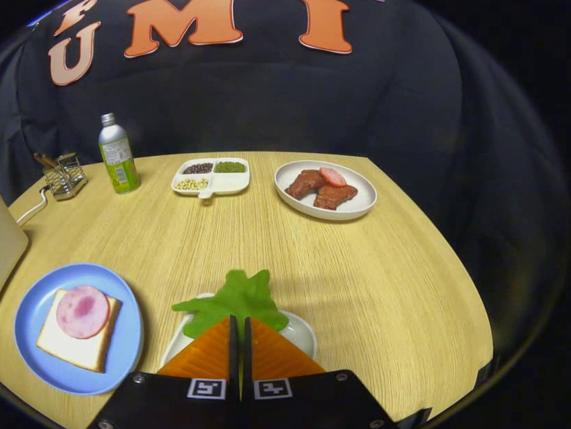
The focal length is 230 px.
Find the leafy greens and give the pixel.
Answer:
(240, 298)

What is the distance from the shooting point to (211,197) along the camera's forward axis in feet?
1.34

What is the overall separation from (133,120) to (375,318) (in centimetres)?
84.0

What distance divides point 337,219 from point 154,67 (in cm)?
68.4

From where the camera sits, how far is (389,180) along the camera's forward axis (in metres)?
0.57

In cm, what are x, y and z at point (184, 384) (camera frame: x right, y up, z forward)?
(-3.3, -7.1, 5.3)

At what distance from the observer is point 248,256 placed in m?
0.30

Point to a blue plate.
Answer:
(33, 312)

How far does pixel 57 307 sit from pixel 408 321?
434 mm

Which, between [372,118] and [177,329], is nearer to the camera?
[177,329]

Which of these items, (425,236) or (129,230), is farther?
(425,236)

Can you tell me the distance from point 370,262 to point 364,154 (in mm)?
548

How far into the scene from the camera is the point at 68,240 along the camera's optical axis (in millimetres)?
256

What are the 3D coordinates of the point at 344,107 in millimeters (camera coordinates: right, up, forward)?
(197, 377, 612)

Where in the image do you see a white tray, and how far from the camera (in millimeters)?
(303, 333), 199 millimeters

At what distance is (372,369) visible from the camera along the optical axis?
0.564ft

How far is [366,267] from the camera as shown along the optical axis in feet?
0.99

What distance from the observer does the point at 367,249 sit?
1.097ft

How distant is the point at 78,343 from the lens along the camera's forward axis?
0.379ft

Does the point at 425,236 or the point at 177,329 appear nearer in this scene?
the point at 177,329
